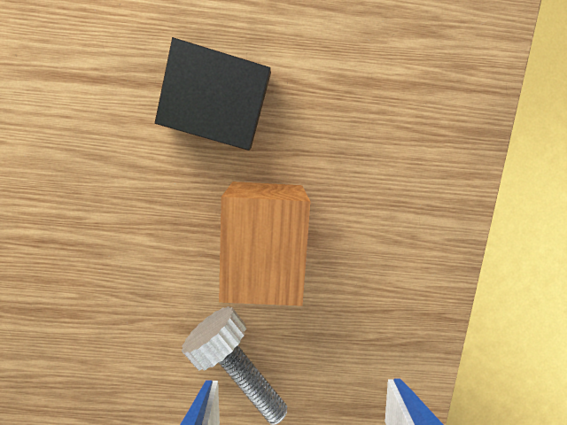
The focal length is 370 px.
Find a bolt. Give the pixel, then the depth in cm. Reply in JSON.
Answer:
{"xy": [221, 343], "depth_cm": 26.3}

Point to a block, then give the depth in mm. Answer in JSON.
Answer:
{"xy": [263, 243], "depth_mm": 227}

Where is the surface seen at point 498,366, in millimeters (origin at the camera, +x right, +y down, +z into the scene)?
(768, 549, 1327)

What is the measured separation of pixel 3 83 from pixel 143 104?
0.098 m

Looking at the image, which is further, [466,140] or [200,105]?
[466,140]

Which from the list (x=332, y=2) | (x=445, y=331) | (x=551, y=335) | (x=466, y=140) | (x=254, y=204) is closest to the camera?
(x=254, y=204)

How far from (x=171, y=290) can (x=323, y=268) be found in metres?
0.125

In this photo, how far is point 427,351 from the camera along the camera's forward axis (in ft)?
1.047

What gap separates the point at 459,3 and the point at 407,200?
0.465ft

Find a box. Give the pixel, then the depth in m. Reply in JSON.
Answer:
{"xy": [212, 94], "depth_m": 0.239}

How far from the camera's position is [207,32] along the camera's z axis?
0.258 m

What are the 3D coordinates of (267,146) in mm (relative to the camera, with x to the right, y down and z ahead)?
(-12, -49, 277)

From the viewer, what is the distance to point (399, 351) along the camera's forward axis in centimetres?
31.9

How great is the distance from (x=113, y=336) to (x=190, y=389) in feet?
0.259

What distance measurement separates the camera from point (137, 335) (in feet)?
1.012

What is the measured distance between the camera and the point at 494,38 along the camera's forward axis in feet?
0.867

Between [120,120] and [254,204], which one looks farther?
[120,120]

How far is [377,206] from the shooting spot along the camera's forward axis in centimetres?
28.9

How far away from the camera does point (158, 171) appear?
10.97 inches

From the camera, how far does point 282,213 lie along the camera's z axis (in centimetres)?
22.3
